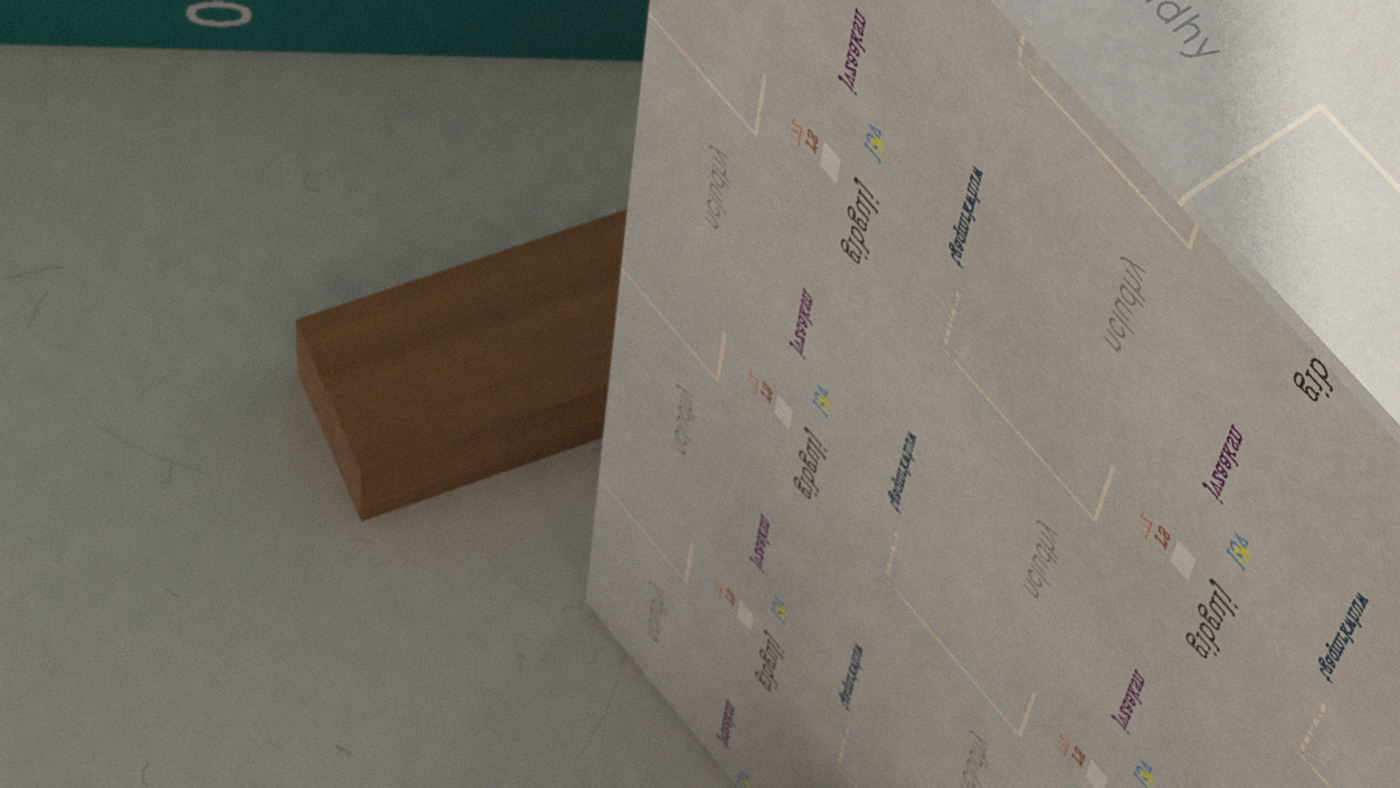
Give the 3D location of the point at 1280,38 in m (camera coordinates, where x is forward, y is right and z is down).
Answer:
(0.359, 0.050, -0.030)

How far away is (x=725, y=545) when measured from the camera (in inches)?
19.34

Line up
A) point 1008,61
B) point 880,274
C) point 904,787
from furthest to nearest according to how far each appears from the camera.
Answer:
point 904,787 > point 880,274 > point 1008,61

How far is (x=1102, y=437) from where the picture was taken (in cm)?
38.9

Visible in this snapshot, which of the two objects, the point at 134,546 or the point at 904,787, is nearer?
the point at 904,787

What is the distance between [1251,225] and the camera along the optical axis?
35.0 centimetres

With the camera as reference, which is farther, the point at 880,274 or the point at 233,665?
the point at 233,665

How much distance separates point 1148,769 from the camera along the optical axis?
1.386 feet

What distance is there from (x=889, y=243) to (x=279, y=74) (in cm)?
19.6

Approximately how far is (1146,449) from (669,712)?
0.558ft

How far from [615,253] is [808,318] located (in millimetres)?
127

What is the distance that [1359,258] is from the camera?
349 millimetres

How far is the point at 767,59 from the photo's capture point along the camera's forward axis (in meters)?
0.405

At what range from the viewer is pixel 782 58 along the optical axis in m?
0.402

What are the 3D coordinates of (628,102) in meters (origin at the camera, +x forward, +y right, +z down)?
(0.585, -0.010, -0.041)

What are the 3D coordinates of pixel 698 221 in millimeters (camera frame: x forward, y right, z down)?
(443, 0, -18)

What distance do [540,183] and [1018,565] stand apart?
6.75 inches

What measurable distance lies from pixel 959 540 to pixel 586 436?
13.4 centimetres

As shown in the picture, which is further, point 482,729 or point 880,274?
point 482,729

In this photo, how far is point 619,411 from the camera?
49.6 centimetres

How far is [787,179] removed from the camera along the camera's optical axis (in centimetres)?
41.7

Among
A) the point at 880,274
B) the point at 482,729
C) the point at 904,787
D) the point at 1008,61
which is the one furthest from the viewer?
the point at 482,729

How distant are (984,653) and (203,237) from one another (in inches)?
6.61
